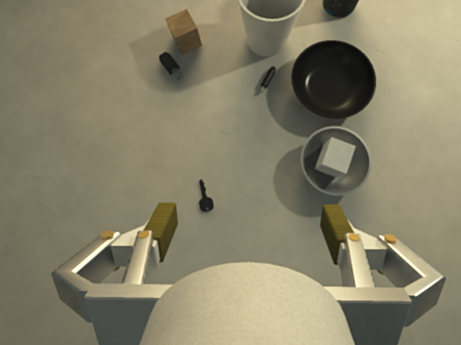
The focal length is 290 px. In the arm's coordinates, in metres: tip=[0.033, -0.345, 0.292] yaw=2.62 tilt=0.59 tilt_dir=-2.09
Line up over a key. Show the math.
Key: pixel (205, 199)
Where the gripper would land: (249, 213)
Offset right in the picture ≈ -0.063 m
Offset up in the picture ≈ 0.019 m
Picture right, in the arm's axes = (cos(yaw), sin(yaw)) = (cos(2.62), sin(2.62)) = (-0.867, 0.498)
Picture up, in the arm's axes = (-sin(yaw), cos(yaw)) = (-0.498, -0.867)
Move = offset right · picture right + offset up · picture up = -0.063 · (-0.867, 0.498) + 0.019 · (-0.498, -0.867) = (0.045, -0.048) m
Target = tip + move = (0.033, -0.345) + (0.045, -0.048) = (0.078, -0.393) m
Distance to move = √(0.045² + (-0.048)²) = 0.066 m
Lined up to begin with (within 0.02 m)? 0.066 ≥ 0.02, so no
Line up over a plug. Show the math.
Plug: pixel (267, 79)
Where the gripper would land: (249, 213)
Offset right in the picture ≈ 0.024 m
Offset up in the picture ≈ 0.199 m
Picture right, in the arm's axes = (cos(yaw), sin(yaw)) = (cos(2.62), sin(2.62)) = (-0.867, 0.498)
Picture up, in the arm's axes = (-sin(yaw), cos(yaw)) = (-0.498, -0.867)
Move = offset right · picture right + offset up · picture up = 0.024 · (-0.867, 0.498) + 0.199 · (-0.498, -0.867) = (-0.120, -0.161) m
Target = tip + move = (0.033, -0.345) + (-0.120, -0.161) = (-0.087, -0.506) m
Distance to move = √((-0.120)² + (-0.161)²) = 0.201 m
Lined up to begin with (within 0.02 m)? 0.201 ≥ 0.02, so no
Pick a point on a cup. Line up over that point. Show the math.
Cup: pixel (270, 0)
Where the gripper would land: (249, 213)
Offset right in the picture ≈ 0.026 m
Offset up in the picture ≈ 0.304 m
Picture right, in the arm's axes = (cos(yaw), sin(yaw)) = (cos(2.62), sin(2.62)) = (-0.867, 0.498)
Picture up, in the arm's axes = (-sin(yaw), cos(yaw)) = (-0.498, -0.867)
Move = offset right · picture right + offset up · picture up = 0.026 · (-0.867, 0.498) + 0.304 · (-0.498, -0.867) = (-0.174, -0.251) m
Target = tip + move = (0.033, -0.345) + (-0.174, -0.251) = (-0.141, -0.596) m
Distance to move = √((-0.174)² + (-0.251)²) = 0.305 m
Lined up to begin with (within 0.02 m)? 0.305 ≥ 0.02, so no
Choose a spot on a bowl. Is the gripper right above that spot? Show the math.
Bowl: pixel (326, 180)
Where the gripper would land: (249, 213)
Offset right in the picture ≈ 0.108 m
Offset up in the picture ≈ 0.048 m
Picture right, in the arm's axes = (cos(yaw), sin(yaw)) = (cos(2.62), sin(2.62)) = (-0.867, 0.498)
Picture up, in the arm's axes = (-sin(yaw), cos(yaw)) = (-0.498, -0.867)
Move = offset right · picture right + offset up · picture up = 0.108 · (-0.867, 0.498) + 0.048 · (-0.498, -0.867) = (-0.118, 0.012) m
Target = tip + move = (0.033, -0.345) + (-0.118, 0.012) = (-0.085, -0.333) m
Distance to move = √((-0.118)² + 0.012²) = 0.119 m
Lined up (within 0.02 m)? 0.119 ≥ 0.02, so no
